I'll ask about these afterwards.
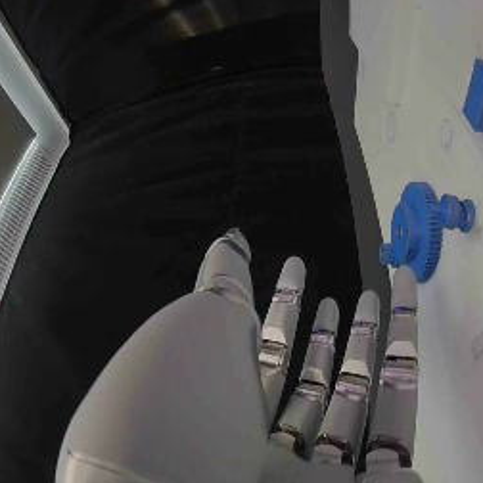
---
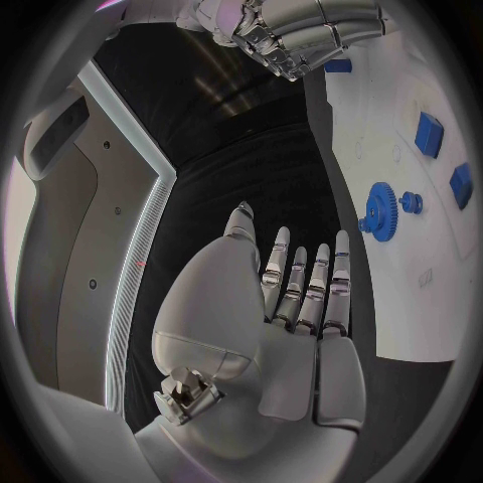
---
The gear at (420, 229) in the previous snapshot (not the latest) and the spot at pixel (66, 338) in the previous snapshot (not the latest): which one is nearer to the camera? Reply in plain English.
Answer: The gear at (420, 229) in the previous snapshot (not the latest) sits closer.
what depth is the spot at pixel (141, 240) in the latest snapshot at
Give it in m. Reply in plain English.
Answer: Around 1.095 meters.
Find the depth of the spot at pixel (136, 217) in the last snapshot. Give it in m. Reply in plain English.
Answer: About 1.082 meters from the camera.
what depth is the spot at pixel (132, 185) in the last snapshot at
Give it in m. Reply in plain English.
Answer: It's roughly 0.998 meters from the lens.
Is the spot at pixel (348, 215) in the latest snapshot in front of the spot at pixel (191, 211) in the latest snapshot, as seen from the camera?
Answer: yes
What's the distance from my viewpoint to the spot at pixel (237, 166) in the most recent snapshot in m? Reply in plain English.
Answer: That's 0.966 meters.
